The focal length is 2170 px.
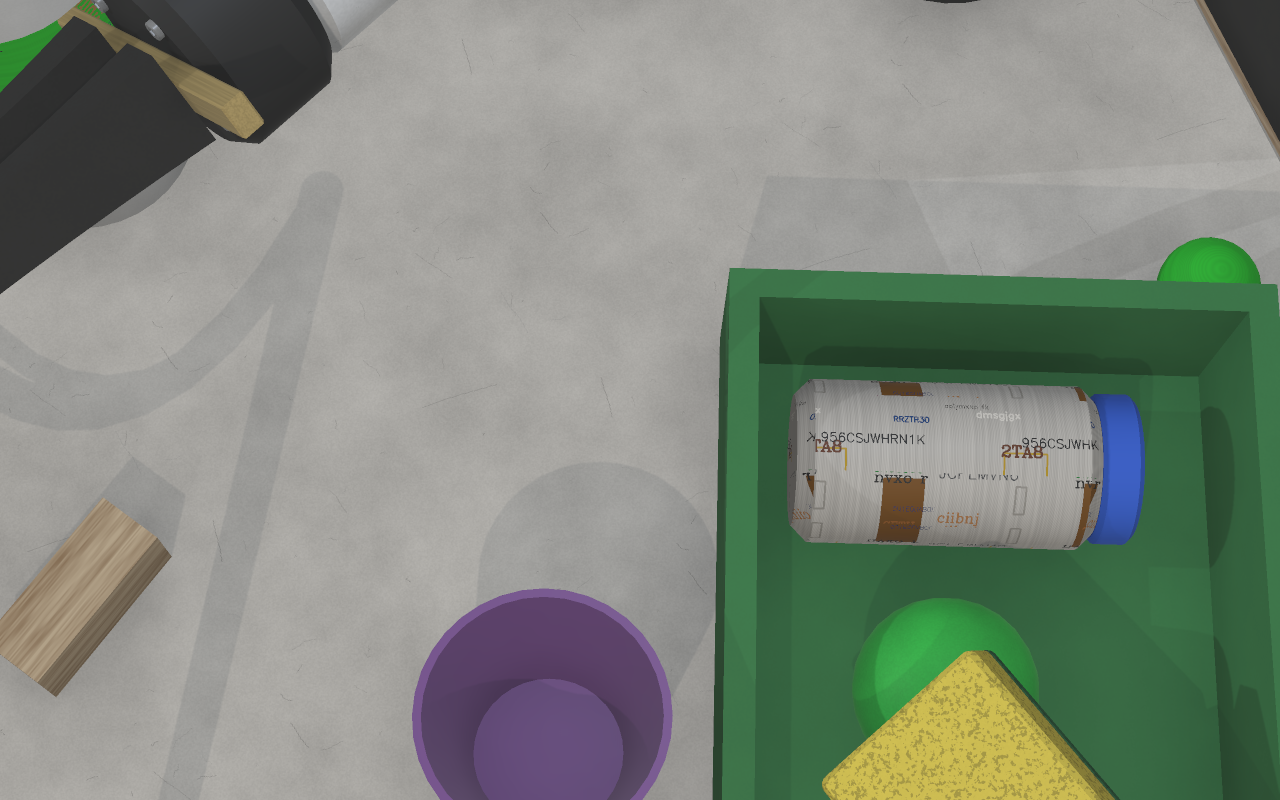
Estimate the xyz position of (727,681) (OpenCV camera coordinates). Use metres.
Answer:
(0.030, 0.096, 0.742)

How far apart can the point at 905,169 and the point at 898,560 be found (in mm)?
166

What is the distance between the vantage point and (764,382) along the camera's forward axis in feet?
2.799

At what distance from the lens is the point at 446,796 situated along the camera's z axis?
0.723m

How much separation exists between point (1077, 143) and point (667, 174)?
169mm

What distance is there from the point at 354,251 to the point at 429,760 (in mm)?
235

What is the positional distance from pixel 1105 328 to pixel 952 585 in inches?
4.46

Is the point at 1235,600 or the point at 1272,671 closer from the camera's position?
the point at 1272,671

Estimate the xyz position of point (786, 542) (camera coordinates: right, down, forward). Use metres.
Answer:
(0.056, 0.055, 0.833)

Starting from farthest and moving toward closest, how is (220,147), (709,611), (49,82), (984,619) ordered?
(220,147) → (709,611) → (984,619) → (49,82)

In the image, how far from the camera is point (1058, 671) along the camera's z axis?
0.818 m

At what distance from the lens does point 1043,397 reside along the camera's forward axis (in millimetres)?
796

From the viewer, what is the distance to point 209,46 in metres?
0.477

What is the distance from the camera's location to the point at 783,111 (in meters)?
0.894

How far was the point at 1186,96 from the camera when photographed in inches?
35.39

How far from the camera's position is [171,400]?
85.1 cm

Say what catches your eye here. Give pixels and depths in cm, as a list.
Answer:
- jar [963,465]: 78.1 cm
